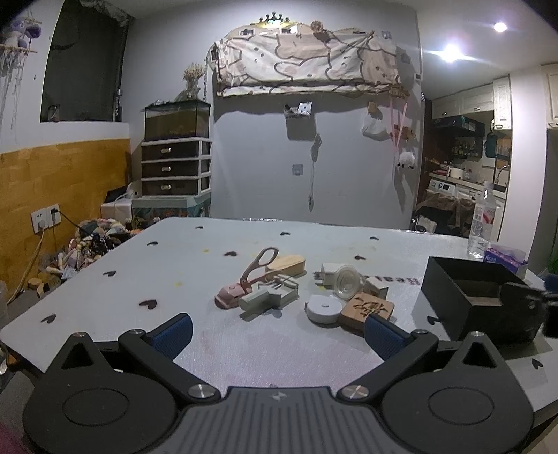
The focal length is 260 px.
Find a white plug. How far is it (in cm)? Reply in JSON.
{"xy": [328, 274], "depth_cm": 44.4}
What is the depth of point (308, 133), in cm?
122.8
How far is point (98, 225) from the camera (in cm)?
101.2
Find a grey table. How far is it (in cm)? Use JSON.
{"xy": [174, 279], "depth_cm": 44.7}
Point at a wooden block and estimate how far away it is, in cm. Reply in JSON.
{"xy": [287, 265], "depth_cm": 46.7}
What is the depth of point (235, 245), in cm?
61.8
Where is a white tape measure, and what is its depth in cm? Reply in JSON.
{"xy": [323, 309], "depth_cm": 35.6}
